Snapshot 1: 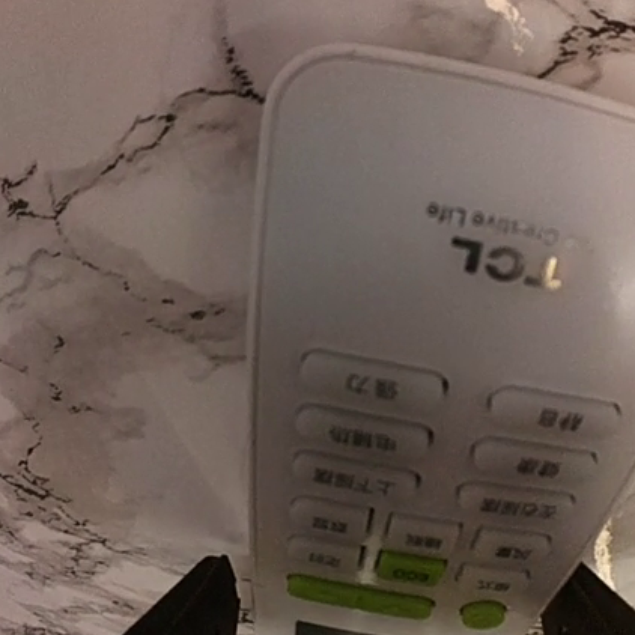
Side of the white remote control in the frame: right.
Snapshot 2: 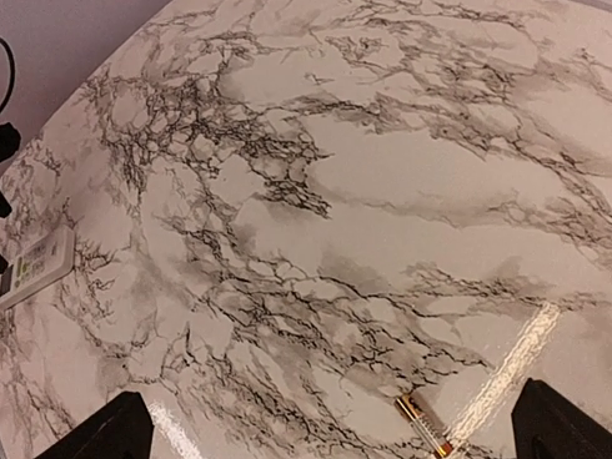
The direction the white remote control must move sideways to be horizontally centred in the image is right.
